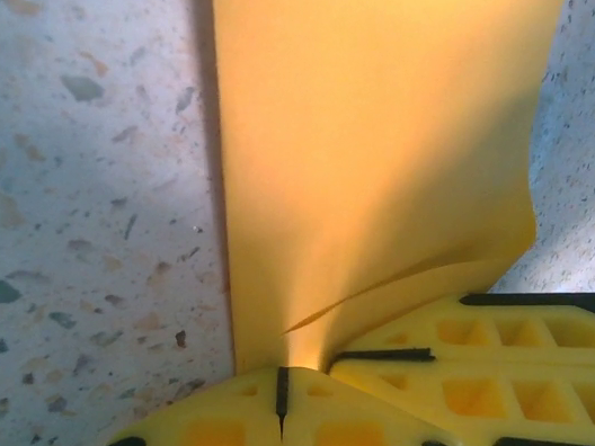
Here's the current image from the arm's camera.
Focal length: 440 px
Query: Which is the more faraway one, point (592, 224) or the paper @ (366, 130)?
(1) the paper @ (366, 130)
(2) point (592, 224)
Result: 2
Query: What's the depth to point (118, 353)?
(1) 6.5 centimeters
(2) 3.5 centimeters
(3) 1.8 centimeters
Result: 1
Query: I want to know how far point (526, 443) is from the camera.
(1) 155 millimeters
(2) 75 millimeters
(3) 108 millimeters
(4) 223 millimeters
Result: 2
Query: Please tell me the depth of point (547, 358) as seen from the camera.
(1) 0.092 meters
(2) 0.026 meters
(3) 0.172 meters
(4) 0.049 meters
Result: 1
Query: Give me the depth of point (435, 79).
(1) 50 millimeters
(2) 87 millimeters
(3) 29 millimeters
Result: 2
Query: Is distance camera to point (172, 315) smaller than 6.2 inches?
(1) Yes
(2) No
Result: 1
